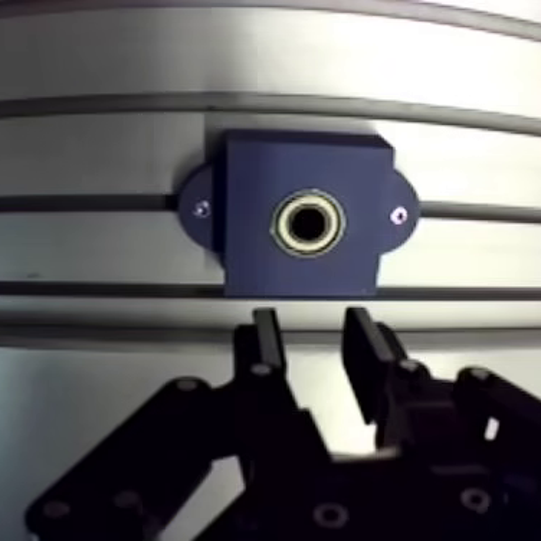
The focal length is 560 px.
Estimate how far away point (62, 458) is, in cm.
34.5
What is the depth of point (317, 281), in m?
0.261
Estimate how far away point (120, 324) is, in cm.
30.5
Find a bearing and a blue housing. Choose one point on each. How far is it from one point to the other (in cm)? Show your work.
Bearing: at (308, 199), depth ≈ 24.0 cm
Blue housing: at (248, 173), depth ≈ 23.6 cm
Difference across the image ≈ 2.9 cm
Depth difference = 24.0 − 23.6 = 0.4 cm
Total distance = √(difference across the image² + depth difference²) = √(2.9² + 0.4²) = 2.9 cm
